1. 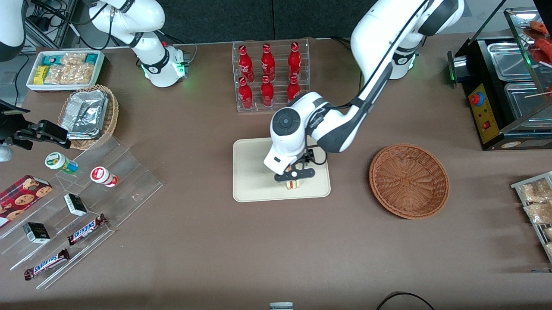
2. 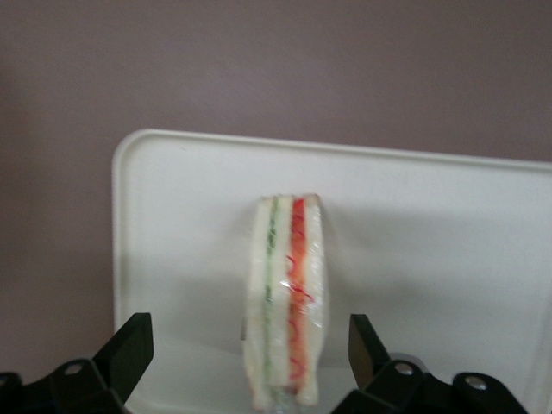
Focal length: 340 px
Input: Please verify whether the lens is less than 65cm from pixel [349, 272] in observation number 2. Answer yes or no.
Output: Yes.
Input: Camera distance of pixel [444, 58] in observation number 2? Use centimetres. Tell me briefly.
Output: About 24.2cm.
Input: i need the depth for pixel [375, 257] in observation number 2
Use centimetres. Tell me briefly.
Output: 27.3cm from the camera.
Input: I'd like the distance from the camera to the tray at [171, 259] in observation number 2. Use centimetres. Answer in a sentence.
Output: The depth is 28.7cm.
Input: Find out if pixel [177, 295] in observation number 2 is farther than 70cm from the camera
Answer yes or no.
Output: No.
